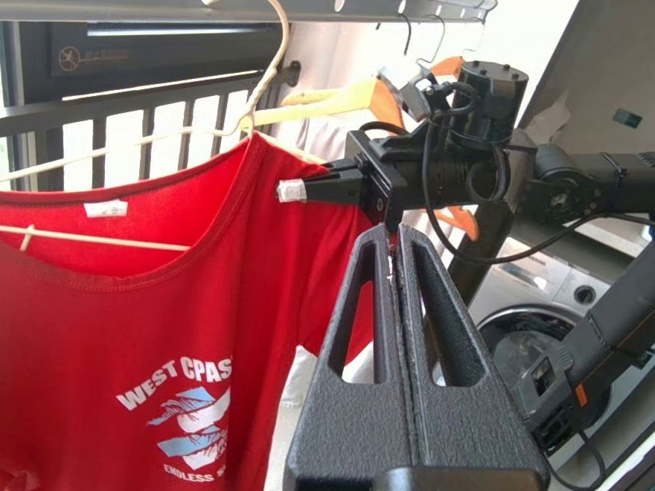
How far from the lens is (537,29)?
122.6cm

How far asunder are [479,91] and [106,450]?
472mm

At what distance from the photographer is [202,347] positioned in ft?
1.48

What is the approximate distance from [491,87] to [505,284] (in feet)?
4.09

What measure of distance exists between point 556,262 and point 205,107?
107.8 centimetres

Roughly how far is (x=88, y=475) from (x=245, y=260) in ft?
0.88

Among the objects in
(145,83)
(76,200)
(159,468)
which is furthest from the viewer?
(145,83)

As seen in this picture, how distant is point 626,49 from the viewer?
5.060 feet

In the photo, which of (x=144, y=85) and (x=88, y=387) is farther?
(x=144, y=85)

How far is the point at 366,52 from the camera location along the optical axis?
1367 mm

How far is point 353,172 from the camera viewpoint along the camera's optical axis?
1.362ft

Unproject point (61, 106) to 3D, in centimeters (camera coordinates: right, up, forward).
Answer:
(-44.7, 23.4, 84.1)

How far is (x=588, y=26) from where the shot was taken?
5.103ft

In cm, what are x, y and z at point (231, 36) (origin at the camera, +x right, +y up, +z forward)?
(-23.0, 50.9, 120.1)

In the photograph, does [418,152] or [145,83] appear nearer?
[418,152]

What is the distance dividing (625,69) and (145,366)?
5.767 feet

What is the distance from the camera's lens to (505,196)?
0.42 meters

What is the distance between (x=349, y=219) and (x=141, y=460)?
326mm

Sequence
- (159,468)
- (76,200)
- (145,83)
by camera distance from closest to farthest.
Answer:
(76,200)
(159,468)
(145,83)

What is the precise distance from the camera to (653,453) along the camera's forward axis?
144.3 centimetres

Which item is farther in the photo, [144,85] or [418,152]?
[144,85]

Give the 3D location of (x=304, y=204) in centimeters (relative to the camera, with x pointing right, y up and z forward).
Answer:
(-1.9, 3.6, 42.9)

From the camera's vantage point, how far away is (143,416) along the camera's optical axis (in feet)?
1.55
